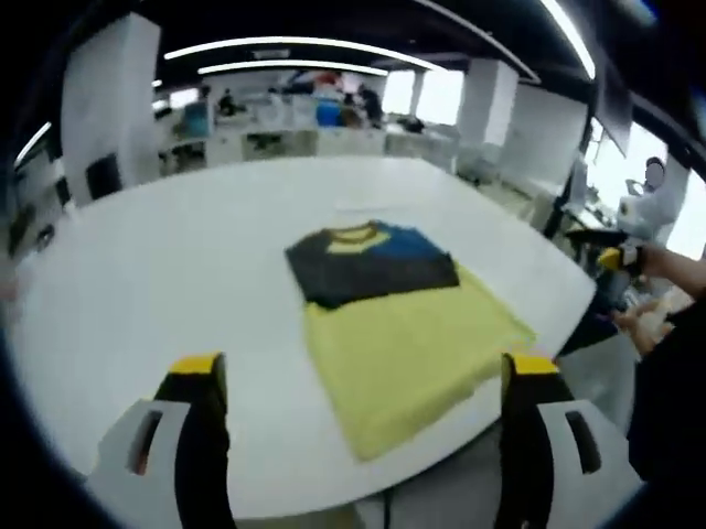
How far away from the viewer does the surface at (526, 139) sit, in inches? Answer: 140.0 in
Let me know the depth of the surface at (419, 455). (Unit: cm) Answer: 19.3 cm
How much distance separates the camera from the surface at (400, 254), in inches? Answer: 19.4 in
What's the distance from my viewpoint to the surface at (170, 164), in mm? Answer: 2101 mm
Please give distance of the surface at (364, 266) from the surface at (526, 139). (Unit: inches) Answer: 209.2 in
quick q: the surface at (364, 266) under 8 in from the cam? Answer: no
